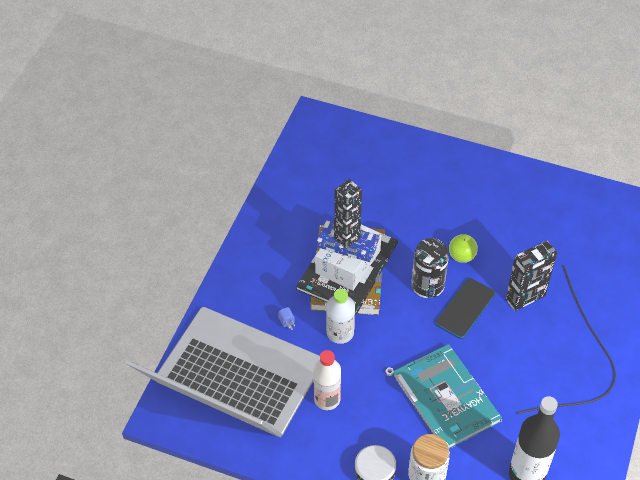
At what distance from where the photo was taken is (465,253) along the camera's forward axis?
266.2cm

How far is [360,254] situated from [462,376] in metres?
0.35

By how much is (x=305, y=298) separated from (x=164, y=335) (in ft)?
3.65

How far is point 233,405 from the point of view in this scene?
8.098 ft

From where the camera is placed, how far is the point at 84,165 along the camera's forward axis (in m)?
4.07

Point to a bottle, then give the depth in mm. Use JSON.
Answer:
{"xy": [327, 381], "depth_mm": 2376}

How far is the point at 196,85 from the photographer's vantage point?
4305 millimetres

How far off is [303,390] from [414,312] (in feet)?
1.07

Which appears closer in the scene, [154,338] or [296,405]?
[296,405]

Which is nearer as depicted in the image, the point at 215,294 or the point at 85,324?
the point at 215,294

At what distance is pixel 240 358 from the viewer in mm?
2539

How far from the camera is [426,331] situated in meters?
2.59

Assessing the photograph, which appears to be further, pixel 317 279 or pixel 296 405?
pixel 317 279

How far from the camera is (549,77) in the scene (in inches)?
170.09

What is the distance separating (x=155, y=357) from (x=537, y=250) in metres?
1.51

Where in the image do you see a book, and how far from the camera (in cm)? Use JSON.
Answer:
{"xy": [447, 396], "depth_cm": 247.2}

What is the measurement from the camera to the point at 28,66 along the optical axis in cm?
437.0

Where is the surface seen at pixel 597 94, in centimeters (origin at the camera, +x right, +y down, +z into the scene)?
(103.0, -54.0, 426.6)

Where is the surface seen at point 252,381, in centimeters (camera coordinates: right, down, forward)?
(-14.7, 30.8, 250.3)
